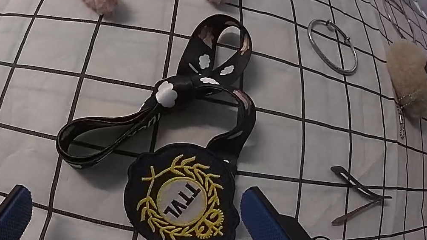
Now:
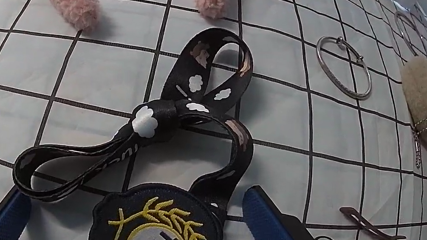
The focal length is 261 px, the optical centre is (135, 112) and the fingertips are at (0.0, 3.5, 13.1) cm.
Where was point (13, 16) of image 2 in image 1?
[35, 2]
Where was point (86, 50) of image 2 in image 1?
[109, 33]
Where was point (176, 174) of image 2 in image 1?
[194, 136]
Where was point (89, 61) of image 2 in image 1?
[112, 43]
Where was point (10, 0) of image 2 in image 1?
out of view
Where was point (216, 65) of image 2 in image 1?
[220, 44]
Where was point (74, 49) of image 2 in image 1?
[98, 32]
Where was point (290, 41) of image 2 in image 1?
[285, 23]
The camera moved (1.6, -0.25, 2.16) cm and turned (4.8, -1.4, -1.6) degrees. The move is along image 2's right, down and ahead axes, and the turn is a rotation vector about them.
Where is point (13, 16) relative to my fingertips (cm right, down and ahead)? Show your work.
In image 1: (35, 2)
Lens distortion: too large to triangulate
Depth ≈ 15.1 cm
Right of the camera ≈ -8.1 cm
Down from the camera ≈ -6.4 cm
Offset = (right, down, depth) − fingertips = (-8.1, -6.4, 15.1) − (0.0, 3.5, 13.1) = (-8.1, -9.9, 2.0) cm
Between the fingers? no
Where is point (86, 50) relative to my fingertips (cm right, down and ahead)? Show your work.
In image 1: (109, 33)
Lens distortion: small
Without the rotation = (109, 33) rotated by (-4.8, 1.4, 1.6) degrees = (118, 56)
Disparity in x = 118 − 86 = 32 px
Pixels from centre = 118 − 135 = -17 px
Depth = (focal length × move right − pixels from centre × move ahead) / disparity = (261 × 1.6 − (-17) × 2.16) / 32 = (417.6 − (-36.72)) / 32 = 454.32 / 32 = 14.2 cm
Right of the camera ≈ -2.8 cm
Down from the camera ≈ -3.5 cm
Offset = (right, down, depth) − fingertips = (-2.8, -3.5, 14.2) − (0.0, 3.5, 13.1) = (-2.8, -7.0, 1.1) cm
Between the fingers? no
